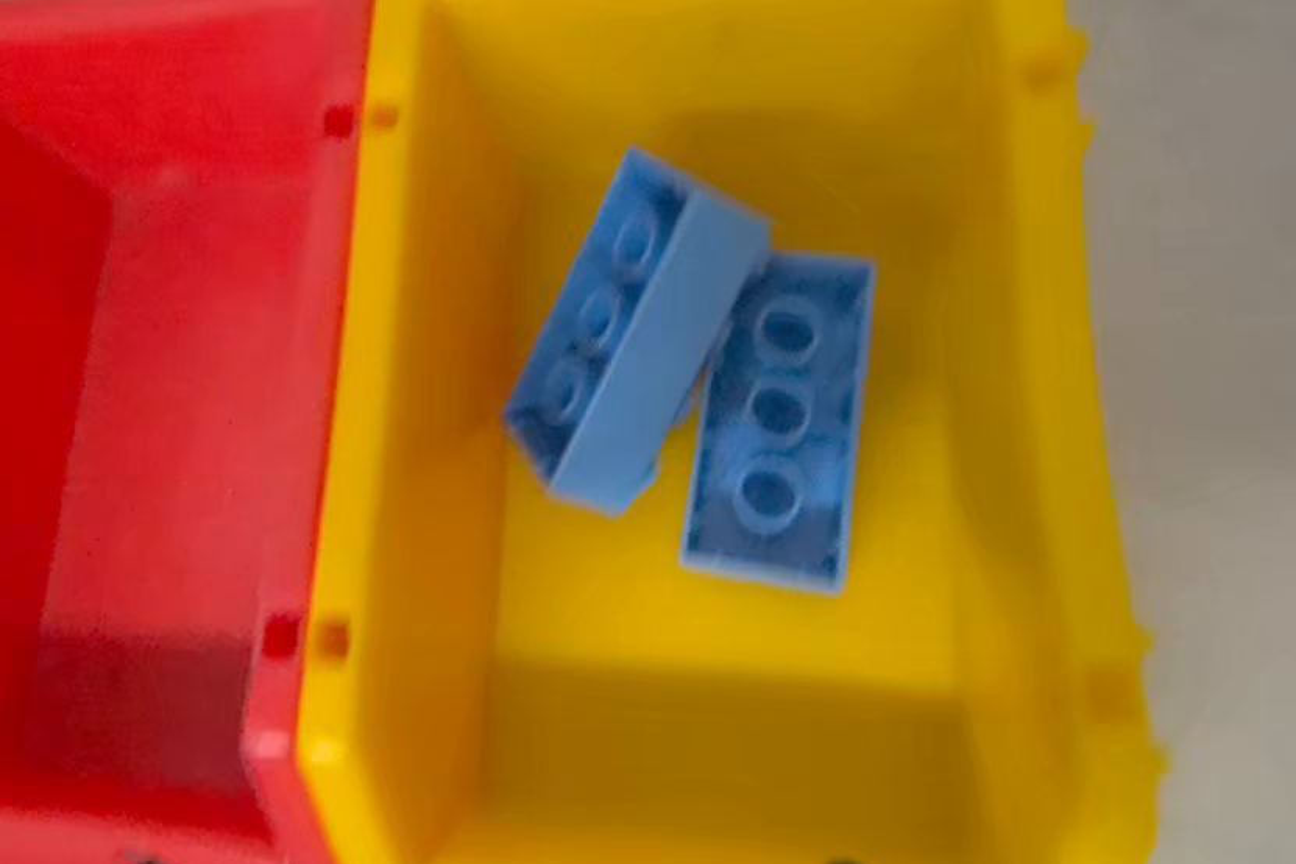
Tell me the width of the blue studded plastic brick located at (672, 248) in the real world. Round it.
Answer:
Best guess: 0.03 m.
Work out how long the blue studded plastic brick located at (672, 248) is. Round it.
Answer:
I'd say 0.06 m.
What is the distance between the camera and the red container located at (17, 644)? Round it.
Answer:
0.26 m, roughly.
